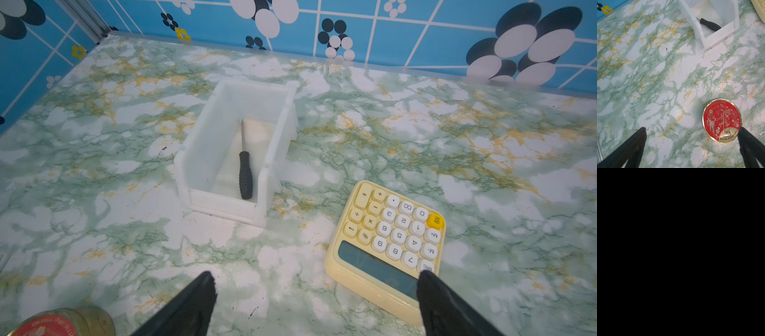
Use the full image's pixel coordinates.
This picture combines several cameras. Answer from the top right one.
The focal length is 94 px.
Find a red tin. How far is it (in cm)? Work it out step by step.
Location: (722, 121)
Edge pixels: (702, 121), (742, 121)
Size in the image = 742 − 702 = 40 px
Real size ≈ 9.7 cm
Distance = focal length × real size ÷ size in the image = 94 × 9.7 ÷ 40 = 22.8 cm
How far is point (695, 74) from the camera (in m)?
0.300
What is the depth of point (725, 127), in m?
0.231
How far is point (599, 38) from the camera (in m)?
0.364
